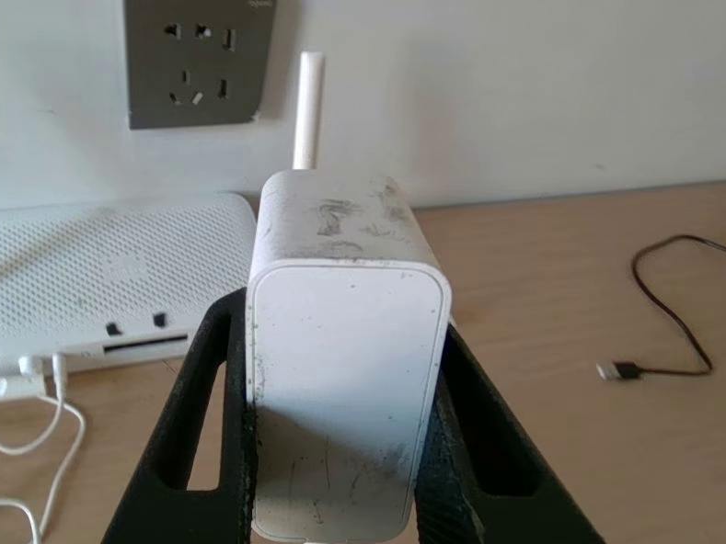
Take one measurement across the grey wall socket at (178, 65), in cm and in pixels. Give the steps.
Real size: about 8.8 cm
Edge pixels: (125, 65), (267, 65)
Size in pixels = 267 - 125 = 142 px
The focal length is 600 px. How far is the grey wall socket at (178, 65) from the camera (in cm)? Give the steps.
Depth = focal length * real size / size in pixels = 600 * 8.8 / 142 = 37.2 cm
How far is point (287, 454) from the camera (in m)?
0.105
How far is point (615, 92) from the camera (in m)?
0.495
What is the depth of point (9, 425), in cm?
37.6
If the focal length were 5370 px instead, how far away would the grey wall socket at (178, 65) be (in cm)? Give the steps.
Depth = focal length * real size / size in pixels = 5370 * 8.8 / 142 = 332.8 cm
